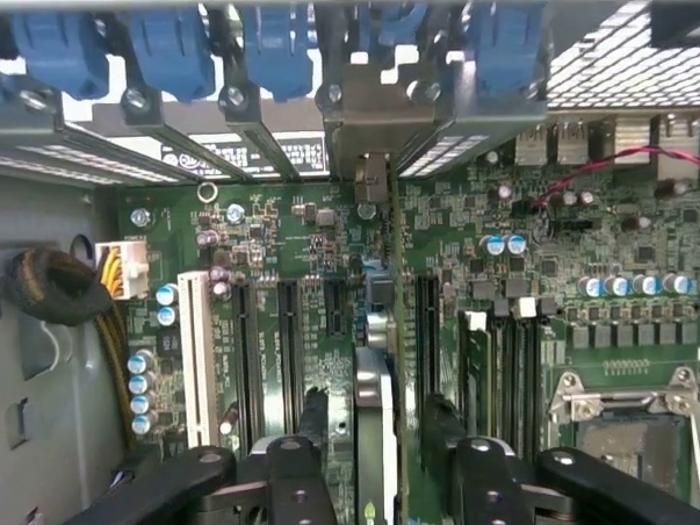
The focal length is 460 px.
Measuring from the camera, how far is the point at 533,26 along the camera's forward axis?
0.080 meters

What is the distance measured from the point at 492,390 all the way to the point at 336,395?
0.238 ft

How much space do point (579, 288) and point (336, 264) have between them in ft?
0.370

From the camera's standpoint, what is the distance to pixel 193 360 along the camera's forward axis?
196mm

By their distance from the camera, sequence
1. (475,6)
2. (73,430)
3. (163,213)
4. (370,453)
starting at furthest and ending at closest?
(163,213), (73,430), (370,453), (475,6)

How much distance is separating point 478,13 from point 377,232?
12.9cm

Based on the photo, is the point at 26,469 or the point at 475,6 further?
the point at 26,469

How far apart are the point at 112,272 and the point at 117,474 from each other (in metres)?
0.085

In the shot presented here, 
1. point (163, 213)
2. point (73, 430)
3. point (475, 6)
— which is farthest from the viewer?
point (163, 213)

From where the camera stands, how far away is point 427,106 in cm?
9.6

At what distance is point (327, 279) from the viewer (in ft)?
0.670

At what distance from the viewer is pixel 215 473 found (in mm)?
90

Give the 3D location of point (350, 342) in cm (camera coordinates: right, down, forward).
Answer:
(0.0, 3.6, 20.8)

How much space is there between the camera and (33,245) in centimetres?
15.7

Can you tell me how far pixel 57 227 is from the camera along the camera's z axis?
17.1cm

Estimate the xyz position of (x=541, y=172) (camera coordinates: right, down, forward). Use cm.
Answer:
(8.6, -4.1, 20.4)

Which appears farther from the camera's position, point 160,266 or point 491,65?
point 160,266

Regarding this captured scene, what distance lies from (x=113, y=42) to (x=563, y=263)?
0.192 meters

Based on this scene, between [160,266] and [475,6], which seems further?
[160,266]

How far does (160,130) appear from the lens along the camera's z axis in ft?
0.332

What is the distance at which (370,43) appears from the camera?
9.0cm

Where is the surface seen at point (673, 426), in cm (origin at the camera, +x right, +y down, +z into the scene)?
(15.4, 7.8, 21.3)
